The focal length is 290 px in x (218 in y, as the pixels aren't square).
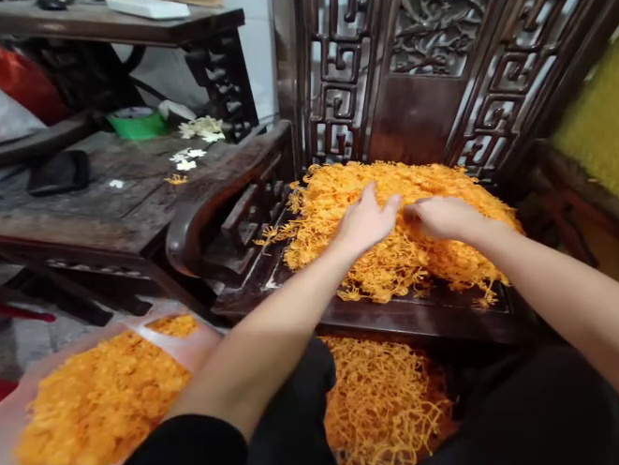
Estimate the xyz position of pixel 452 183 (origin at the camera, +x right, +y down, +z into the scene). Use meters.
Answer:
(0.292, -0.130, 0.566)

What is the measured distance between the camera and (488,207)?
1.775 ft

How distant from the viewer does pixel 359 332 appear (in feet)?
2.011

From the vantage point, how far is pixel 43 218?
1.624ft

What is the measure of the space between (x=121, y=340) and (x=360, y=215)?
56.2cm

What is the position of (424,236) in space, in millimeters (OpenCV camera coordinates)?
(195, 9, 472)

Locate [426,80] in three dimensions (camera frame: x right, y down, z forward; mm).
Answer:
(236, -394, 576)

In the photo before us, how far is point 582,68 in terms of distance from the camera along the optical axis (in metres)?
0.500

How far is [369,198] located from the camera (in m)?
0.407

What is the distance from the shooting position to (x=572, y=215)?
45.3 centimetres

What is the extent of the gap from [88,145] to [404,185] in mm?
650

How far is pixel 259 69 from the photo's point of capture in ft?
2.178

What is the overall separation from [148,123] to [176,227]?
1.600 feet

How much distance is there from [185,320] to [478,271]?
22.44 inches

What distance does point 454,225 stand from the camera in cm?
37.5

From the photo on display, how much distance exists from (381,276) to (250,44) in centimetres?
63.1

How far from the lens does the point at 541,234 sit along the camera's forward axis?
21.26 inches

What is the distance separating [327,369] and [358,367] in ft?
0.671
